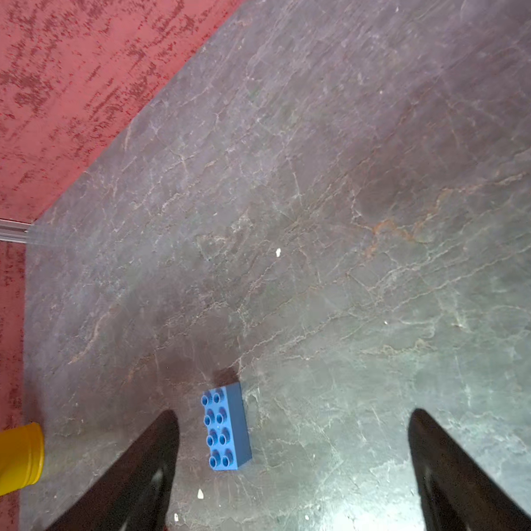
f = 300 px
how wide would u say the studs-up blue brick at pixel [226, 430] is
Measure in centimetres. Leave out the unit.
3.7
